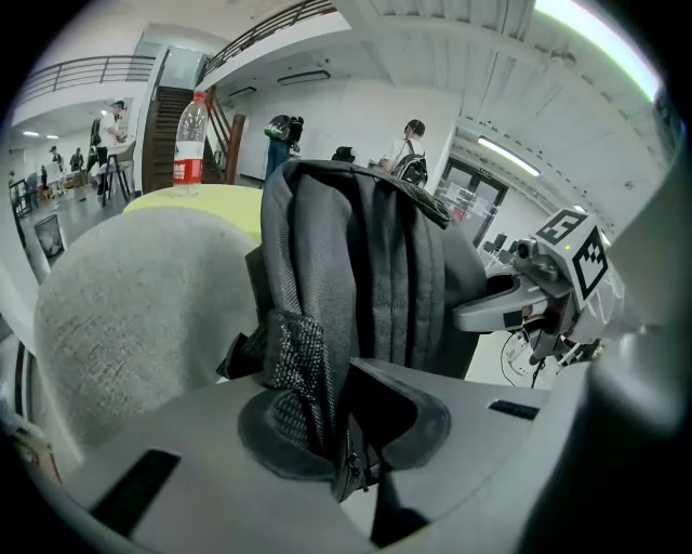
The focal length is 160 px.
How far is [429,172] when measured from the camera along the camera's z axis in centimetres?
211.4
